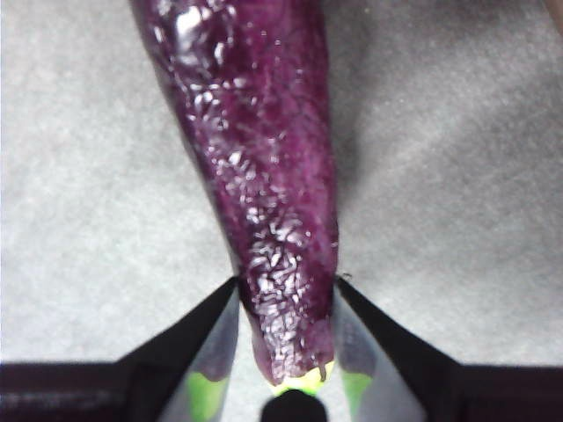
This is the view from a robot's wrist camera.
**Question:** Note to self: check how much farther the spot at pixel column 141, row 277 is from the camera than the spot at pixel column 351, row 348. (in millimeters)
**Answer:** 50

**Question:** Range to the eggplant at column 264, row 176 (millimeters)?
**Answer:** 99

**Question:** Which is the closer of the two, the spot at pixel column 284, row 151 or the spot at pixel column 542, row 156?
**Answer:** spot at pixel column 284, row 151

